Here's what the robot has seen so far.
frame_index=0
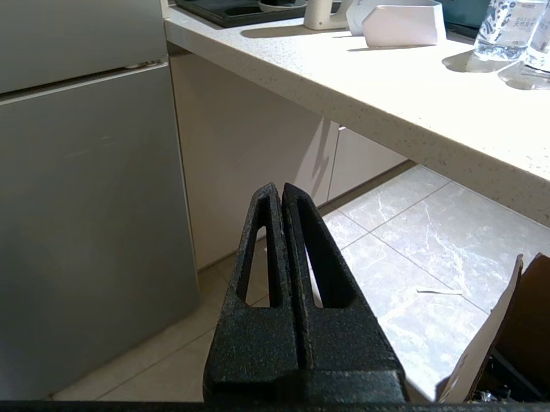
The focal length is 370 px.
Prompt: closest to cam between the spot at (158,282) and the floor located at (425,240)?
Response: The spot at (158,282).

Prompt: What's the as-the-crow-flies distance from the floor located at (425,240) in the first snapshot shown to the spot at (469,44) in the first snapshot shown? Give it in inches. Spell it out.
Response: Thirty-four inches.

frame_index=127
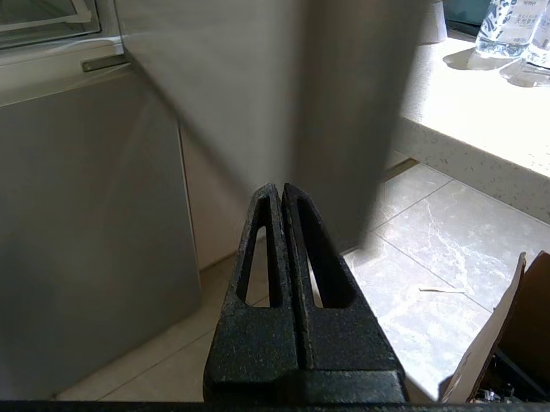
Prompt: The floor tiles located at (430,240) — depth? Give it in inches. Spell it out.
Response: Fifty-two inches.

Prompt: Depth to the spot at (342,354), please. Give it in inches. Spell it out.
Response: Three inches.

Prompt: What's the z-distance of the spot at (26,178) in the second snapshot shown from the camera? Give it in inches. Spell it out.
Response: Twenty-two inches.

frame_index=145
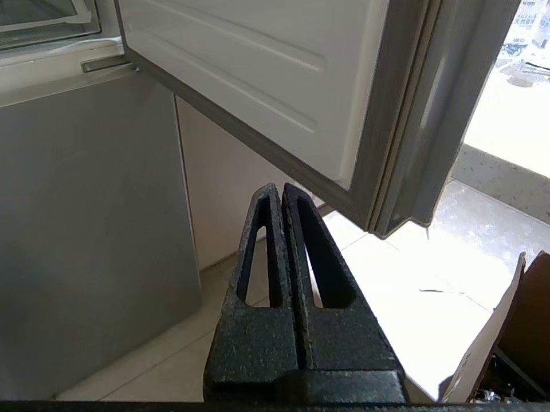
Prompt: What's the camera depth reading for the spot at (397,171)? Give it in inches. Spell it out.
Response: Eleven inches.

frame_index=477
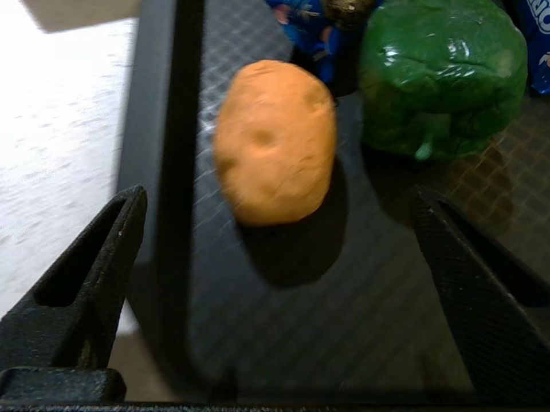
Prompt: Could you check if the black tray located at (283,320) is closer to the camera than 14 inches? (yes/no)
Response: Yes.

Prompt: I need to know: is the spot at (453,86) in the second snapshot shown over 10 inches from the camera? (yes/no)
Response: Yes.

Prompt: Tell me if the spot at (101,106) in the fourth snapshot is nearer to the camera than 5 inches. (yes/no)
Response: No.

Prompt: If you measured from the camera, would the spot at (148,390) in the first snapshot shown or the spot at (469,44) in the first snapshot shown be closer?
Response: The spot at (469,44) in the first snapshot shown.

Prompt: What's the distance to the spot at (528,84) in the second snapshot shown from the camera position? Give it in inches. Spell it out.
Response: Eighteen inches.

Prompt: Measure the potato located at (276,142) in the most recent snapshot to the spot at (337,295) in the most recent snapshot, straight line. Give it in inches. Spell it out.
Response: Three inches.

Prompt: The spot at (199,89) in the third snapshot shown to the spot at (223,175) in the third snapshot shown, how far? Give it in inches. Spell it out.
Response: Twenty inches.

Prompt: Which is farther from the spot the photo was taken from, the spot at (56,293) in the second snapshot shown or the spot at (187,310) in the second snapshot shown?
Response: The spot at (187,310) in the second snapshot shown.

